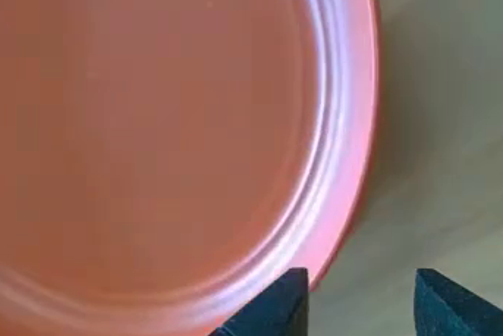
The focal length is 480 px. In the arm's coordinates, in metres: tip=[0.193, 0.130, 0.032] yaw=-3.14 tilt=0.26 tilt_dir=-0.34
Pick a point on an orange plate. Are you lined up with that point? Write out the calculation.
Orange plate: at (113, 94)
Where the gripper would land: (391, 231)
Error right in the image ≈ -0.092 m
Error up in the image ≈ 0.042 m
Image right, in the arm's axes = (cos(yaw), sin(yaw)) = (cos(-3.14), sin(-3.14)) = (-1.000, -0.002)
Image up, in the arm's axes = (-sin(yaw), cos(yaw)) = (0.002, -1.000)
Move = error right · image right + error up · image up = -0.092 · (-1.000, -0.002) + 0.042 · (0.002, -1.000) = (0.092, -0.042) m
Goal = tip + move = (0.193, 0.130) + (0.092, -0.042) = (0.285, 0.088) m
Distance to move = √(0.092² + (-0.042)²) = 0.101 m
Lined up (within 0.02 m)? 0.101 ≥ 0.02, so no
